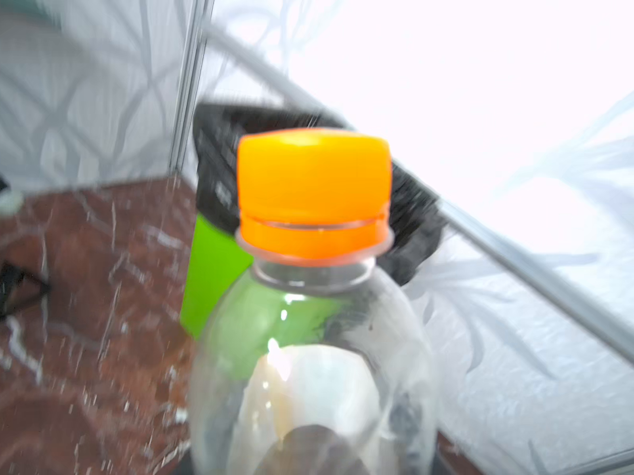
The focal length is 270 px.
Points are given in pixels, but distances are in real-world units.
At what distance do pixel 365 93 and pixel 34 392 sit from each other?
0.69 m

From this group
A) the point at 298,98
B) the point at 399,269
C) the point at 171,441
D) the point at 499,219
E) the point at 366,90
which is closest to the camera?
the point at 399,269

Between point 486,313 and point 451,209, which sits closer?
point 451,209

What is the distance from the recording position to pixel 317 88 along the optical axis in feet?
1.91

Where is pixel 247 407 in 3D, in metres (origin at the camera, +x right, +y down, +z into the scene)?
(-0.016, 0.037, 0.062)

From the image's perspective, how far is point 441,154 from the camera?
503 millimetres

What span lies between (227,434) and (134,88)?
829mm

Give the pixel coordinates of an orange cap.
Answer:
[315, 189]

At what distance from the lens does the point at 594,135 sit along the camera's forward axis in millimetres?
401

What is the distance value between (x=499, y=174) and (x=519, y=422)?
480mm

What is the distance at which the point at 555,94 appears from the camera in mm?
409

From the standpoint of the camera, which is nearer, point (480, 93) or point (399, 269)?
point (399, 269)

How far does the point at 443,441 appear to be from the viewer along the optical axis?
59.1 cm

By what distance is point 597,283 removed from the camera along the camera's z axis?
17.46 inches

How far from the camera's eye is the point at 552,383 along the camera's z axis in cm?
51.5

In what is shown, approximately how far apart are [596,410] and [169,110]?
1.15 m

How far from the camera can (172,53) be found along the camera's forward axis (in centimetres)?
67.2

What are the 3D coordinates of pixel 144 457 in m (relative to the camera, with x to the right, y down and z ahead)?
(-0.234, 0.279, 0.350)
